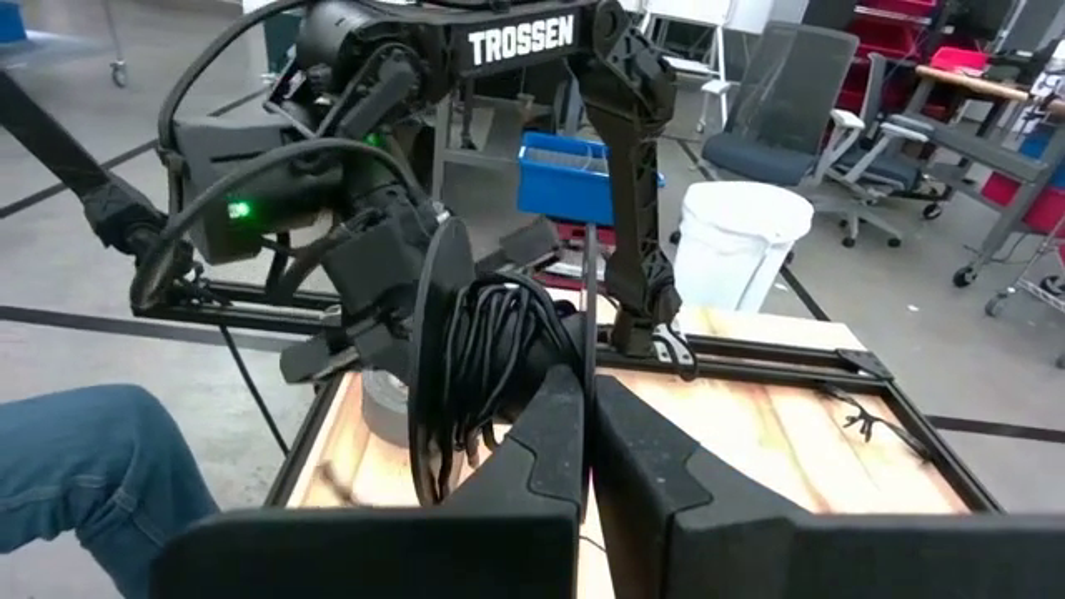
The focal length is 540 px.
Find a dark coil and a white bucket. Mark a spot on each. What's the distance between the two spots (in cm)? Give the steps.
Dark coil: at (485, 360), depth ≈ 12.3 cm
White bucket: at (743, 247), depth ≈ 177.8 cm
Offset across the image ≈ 72.6 cm
Depth offset = 177.8 − 12.3 = 165.5 cm
Distance = √(offset across the image² + depth offset²) = √(72.6² + 165.5²) = 180.7 cm
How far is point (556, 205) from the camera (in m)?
2.129
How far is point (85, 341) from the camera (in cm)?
169.6
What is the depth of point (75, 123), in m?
3.133
